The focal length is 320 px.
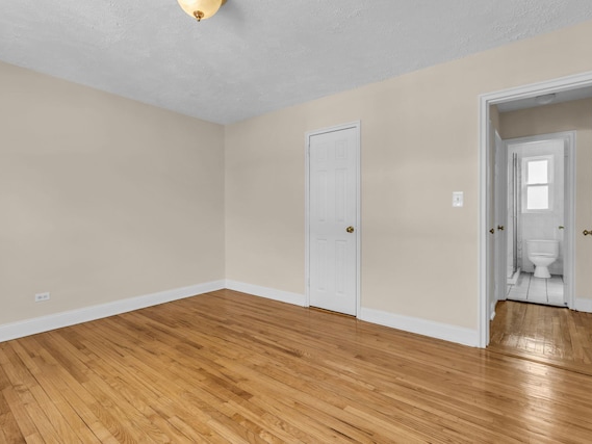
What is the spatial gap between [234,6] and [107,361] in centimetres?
287

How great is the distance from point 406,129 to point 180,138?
301 cm

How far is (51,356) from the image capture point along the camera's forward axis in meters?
2.66

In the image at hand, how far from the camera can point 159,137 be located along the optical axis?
4.27 metres

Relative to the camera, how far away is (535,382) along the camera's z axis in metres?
2.32

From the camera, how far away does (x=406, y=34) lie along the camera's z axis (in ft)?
8.53

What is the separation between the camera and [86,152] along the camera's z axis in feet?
11.7

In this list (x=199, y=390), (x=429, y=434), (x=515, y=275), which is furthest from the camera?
(x=515, y=275)

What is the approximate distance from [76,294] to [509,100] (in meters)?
4.70

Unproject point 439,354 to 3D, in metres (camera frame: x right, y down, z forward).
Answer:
(1.21, 1.12, 2.77)

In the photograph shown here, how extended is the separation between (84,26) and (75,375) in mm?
2621

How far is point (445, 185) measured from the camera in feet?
10.2

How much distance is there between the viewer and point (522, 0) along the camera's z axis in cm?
220

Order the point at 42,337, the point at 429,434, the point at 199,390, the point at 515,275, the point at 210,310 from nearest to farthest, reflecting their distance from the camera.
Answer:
the point at 429,434 < the point at 199,390 < the point at 42,337 < the point at 210,310 < the point at 515,275

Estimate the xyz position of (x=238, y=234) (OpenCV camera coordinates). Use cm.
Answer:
(-89, 20, 497)

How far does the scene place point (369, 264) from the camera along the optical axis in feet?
11.8

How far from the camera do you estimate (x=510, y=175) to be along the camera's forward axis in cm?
597

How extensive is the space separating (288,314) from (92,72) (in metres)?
3.33

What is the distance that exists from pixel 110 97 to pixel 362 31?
2.98 meters

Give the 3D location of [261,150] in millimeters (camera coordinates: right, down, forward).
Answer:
(-505, -1040, 4669)

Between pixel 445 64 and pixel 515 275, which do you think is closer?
pixel 445 64

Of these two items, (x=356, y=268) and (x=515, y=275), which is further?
(x=515, y=275)

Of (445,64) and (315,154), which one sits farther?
(315,154)
